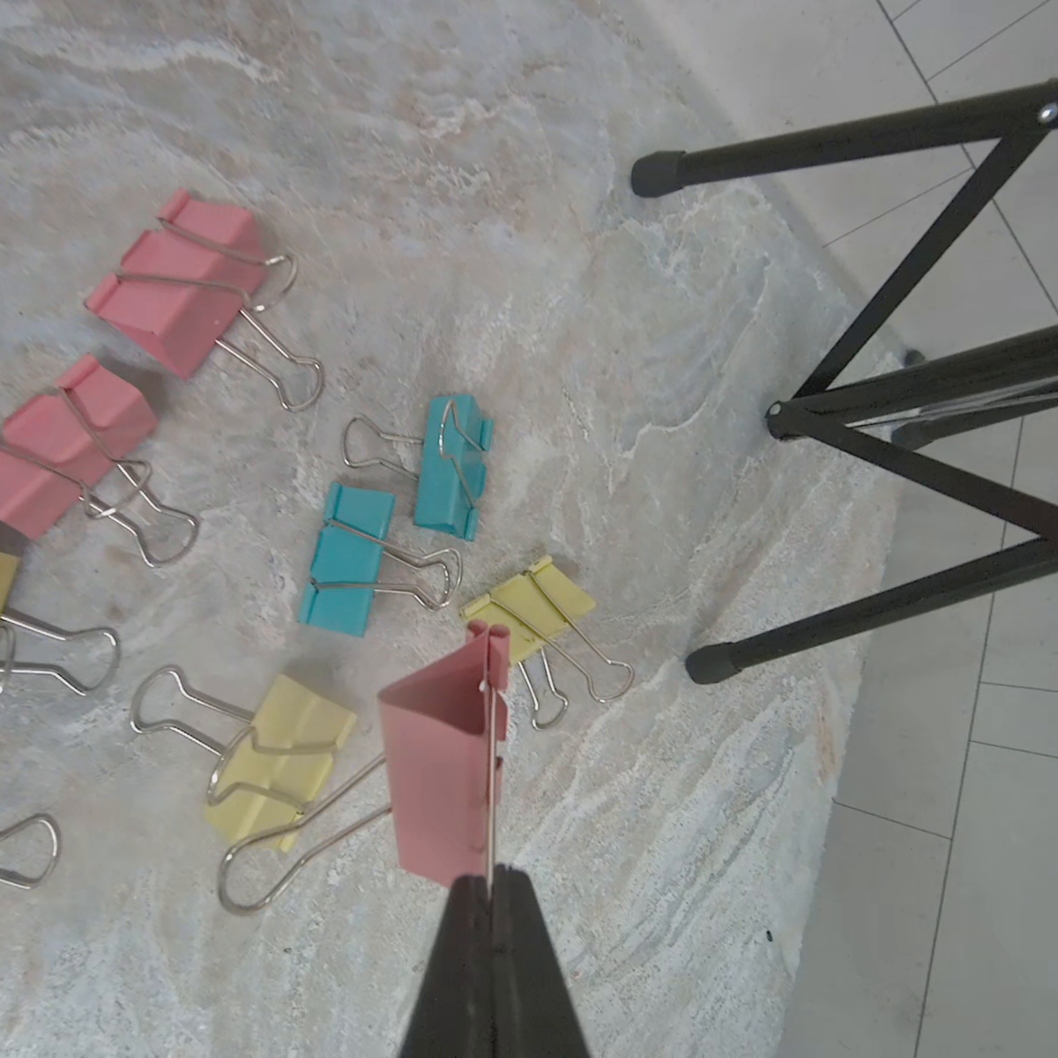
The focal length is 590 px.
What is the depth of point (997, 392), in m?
0.27
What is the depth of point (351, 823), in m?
0.23
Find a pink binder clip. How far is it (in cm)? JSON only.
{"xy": [174, 295], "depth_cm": 18.5}
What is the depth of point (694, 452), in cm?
33.0
